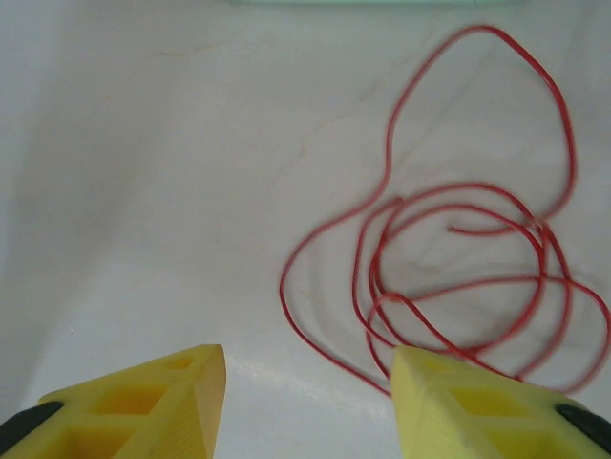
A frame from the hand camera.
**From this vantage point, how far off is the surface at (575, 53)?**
Looks like 20.5 cm.

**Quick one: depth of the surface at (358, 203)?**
Looks like 24.7 cm.

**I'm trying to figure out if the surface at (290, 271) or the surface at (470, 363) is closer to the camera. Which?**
The surface at (470, 363) is nearer.

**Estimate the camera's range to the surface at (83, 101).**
That's 32.2 cm.

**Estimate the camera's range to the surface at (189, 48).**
Its depth is about 28.6 cm.

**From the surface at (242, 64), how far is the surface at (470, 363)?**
About 25.3 cm, straight-line.

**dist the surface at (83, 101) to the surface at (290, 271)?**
It comes to 23.6 cm.

